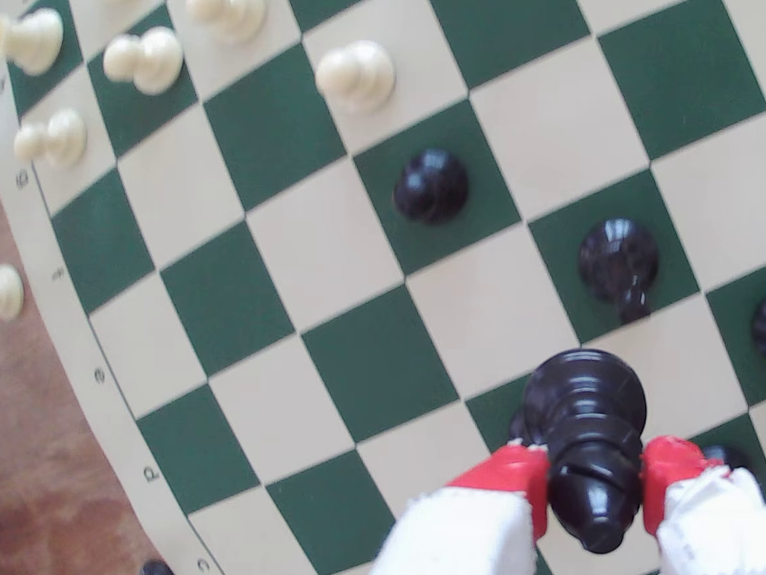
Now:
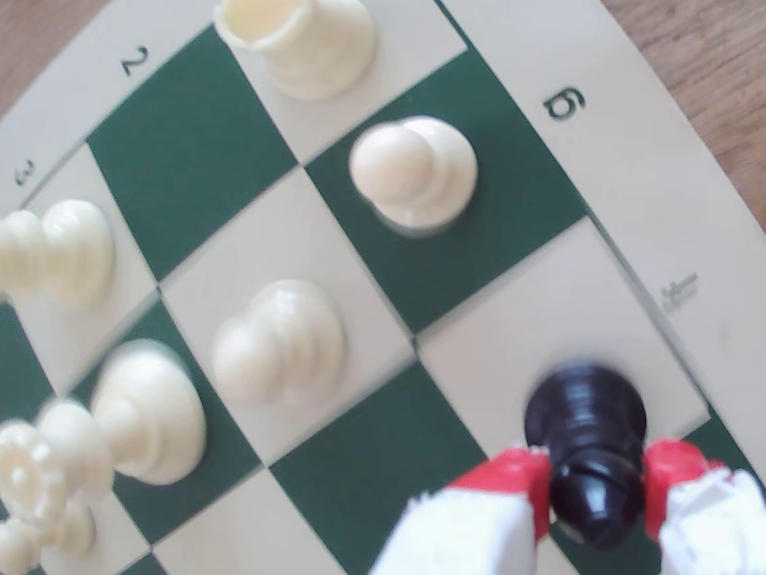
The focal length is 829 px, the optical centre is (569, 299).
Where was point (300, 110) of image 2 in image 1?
out of view
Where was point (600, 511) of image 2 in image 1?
moved
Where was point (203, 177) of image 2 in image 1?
out of view
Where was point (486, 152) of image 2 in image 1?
out of view
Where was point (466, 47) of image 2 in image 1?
out of view
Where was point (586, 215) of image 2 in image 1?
out of view
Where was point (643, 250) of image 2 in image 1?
out of view
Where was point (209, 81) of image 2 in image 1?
out of view
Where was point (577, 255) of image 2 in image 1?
out of view
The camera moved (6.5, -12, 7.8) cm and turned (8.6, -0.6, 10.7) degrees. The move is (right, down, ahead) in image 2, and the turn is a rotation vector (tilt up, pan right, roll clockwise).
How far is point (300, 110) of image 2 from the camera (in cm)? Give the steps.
Same point in image 1: out of view, so can't triangulate
Estimated depth ≈ 14.2 cm
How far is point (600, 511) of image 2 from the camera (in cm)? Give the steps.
Same point in image 1: it moved, so can't triangulate
Estimated depth ≈ 11.4 cm
